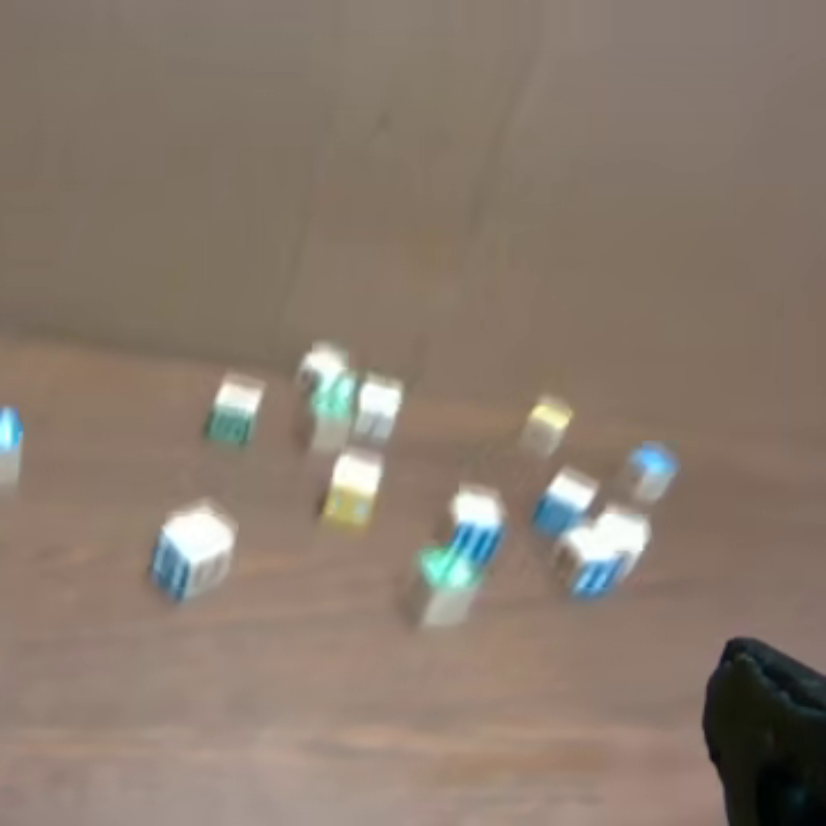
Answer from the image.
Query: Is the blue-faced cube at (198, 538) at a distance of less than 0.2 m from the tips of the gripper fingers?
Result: no
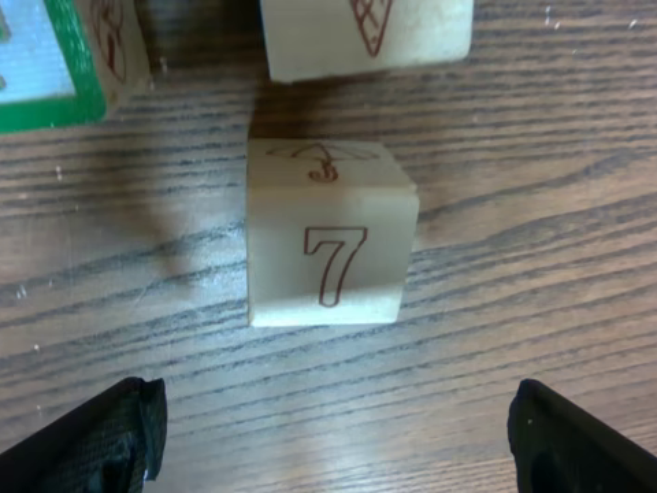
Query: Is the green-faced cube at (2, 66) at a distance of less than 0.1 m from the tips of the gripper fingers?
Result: yes
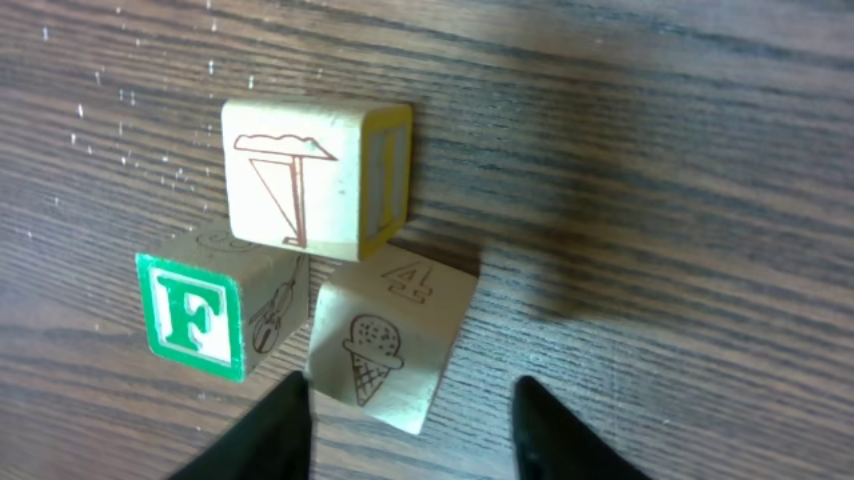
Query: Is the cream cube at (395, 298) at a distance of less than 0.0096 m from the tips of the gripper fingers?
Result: no
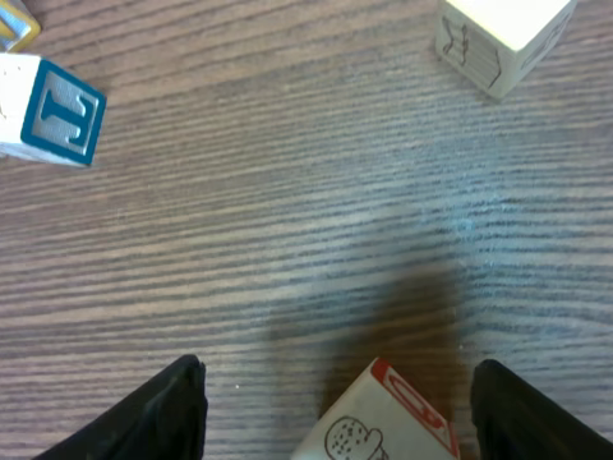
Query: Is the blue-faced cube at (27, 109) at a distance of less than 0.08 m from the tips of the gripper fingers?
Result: no
